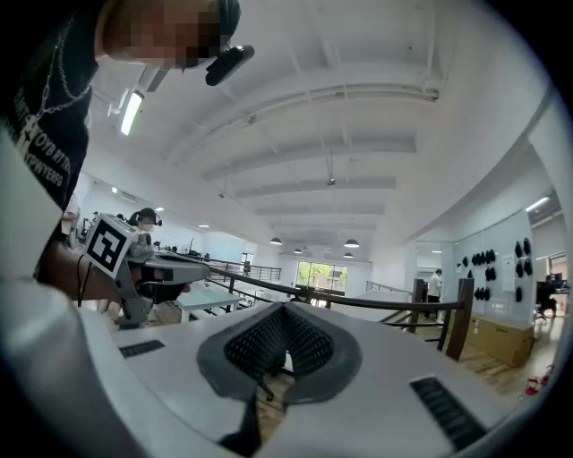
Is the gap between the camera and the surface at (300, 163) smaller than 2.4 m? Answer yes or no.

No.

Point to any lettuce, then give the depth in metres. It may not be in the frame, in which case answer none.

none

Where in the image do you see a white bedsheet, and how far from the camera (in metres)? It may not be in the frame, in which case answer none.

none

